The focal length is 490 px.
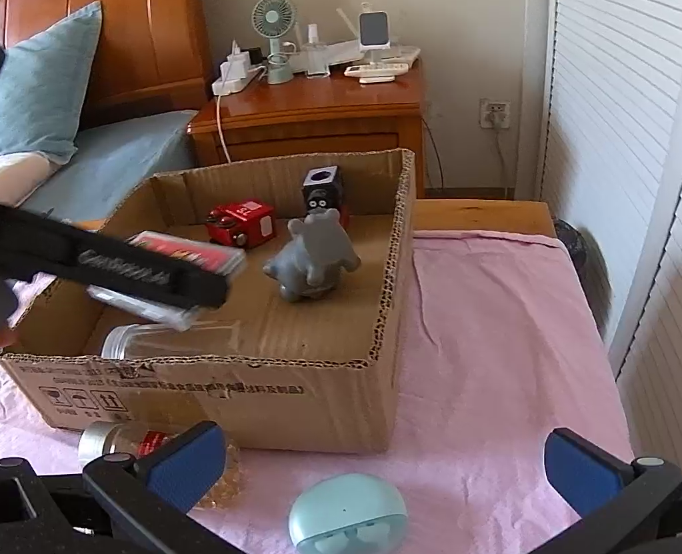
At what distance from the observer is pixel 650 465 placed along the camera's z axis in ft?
0.26

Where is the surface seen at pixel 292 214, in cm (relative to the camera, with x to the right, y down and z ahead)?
(-4.5, -5.7, 44.9)

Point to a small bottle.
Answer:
(137, 442)

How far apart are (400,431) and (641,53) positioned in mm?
655

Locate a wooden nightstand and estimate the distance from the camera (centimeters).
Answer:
(311,114), 91.0 centimeters

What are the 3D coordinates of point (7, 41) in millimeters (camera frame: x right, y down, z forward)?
(-952, -675, 1048)

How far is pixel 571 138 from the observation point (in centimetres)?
99.3

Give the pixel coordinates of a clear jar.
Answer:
(171, 337)

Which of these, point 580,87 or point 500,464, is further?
point 580,87

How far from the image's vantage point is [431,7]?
3.606 ft

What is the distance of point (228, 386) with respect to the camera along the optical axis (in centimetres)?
23.5

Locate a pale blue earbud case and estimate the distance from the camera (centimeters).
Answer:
[347, 524], 21.4 centimeters

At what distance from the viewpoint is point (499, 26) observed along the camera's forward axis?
1100mm

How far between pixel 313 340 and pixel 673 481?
0.27 meters

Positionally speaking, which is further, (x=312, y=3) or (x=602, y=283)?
(x=312, y=3)

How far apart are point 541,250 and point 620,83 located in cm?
50.6

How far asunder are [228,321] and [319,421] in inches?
4.24

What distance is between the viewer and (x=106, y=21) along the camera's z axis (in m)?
1.01

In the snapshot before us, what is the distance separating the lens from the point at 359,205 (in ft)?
1.43

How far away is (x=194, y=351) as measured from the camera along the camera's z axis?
11.07 inches

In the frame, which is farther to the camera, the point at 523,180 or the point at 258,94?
the point at 523,180
